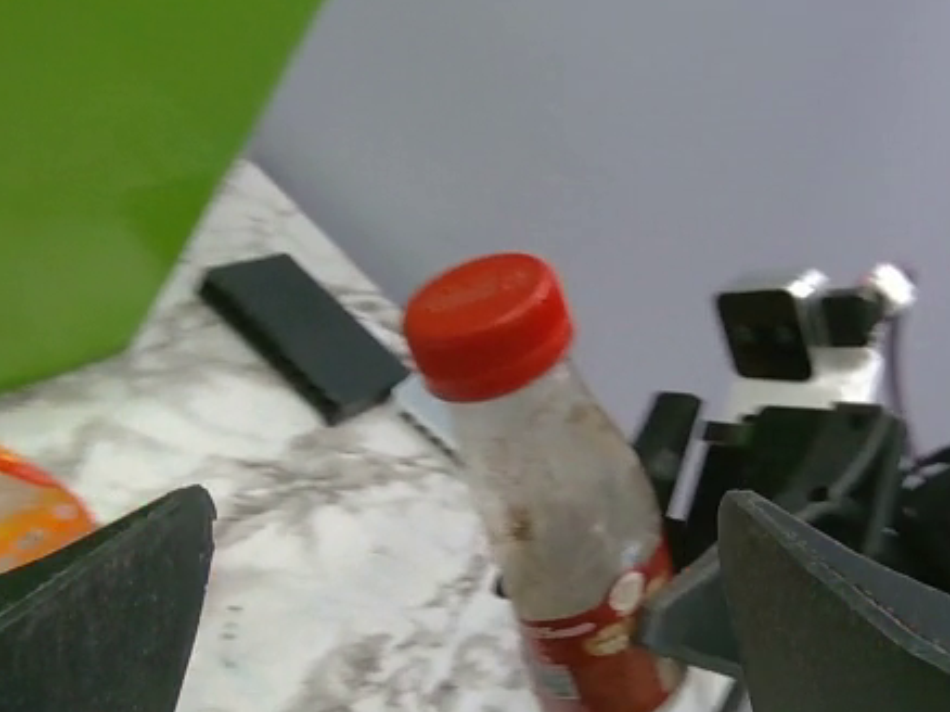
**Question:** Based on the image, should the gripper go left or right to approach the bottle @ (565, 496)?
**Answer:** right

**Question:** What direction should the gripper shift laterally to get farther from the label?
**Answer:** left

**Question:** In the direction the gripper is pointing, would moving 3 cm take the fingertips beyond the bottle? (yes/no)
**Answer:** no

